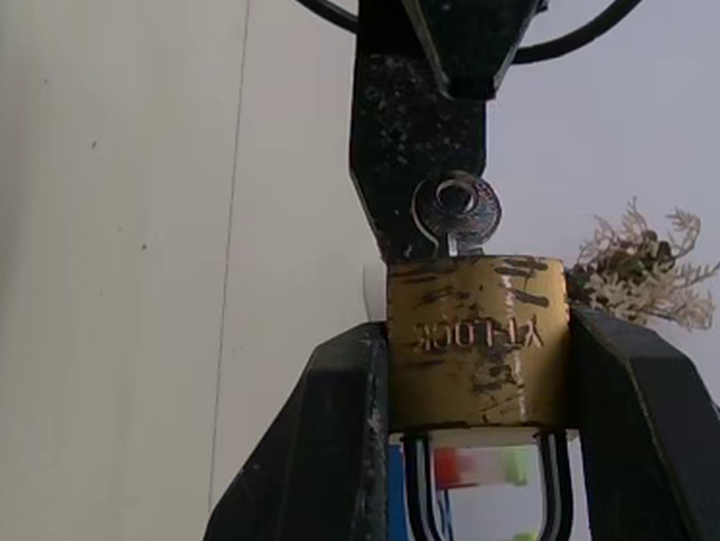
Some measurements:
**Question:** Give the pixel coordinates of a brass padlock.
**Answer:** (475, 331)

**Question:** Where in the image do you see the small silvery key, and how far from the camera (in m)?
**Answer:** (456, 213), 0.109 m

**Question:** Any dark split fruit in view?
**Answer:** No.

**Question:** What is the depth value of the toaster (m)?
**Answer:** Not in the image.

